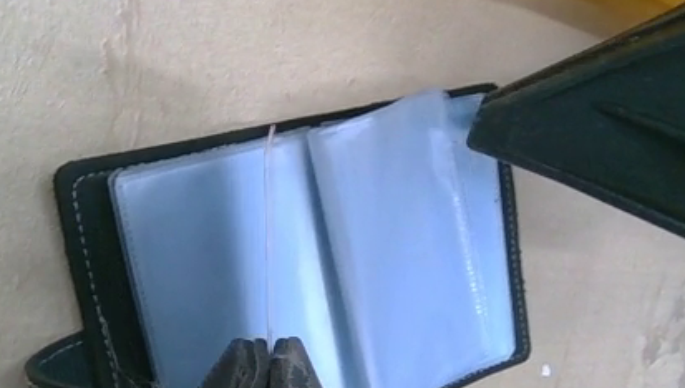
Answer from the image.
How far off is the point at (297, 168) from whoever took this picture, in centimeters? The point at (297, 168) appears at a camera distance of 20.5 centimeters.
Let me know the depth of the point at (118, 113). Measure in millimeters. The camera sees the point at (118, 113) at a depth of 179 millimeters.
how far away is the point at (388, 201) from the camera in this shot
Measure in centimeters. In this image, the depth of the point at (388, 201) is roughly 22.3 centimeters.
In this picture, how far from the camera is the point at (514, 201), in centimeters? The point at (514, 201) appears at a camera distance of 26.1 centimeters.
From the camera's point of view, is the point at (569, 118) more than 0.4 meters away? no
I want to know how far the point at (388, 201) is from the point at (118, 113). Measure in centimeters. The direct distance between the point at (388, 201) and the point at (118, 113) works out to 8.6 centimeters.
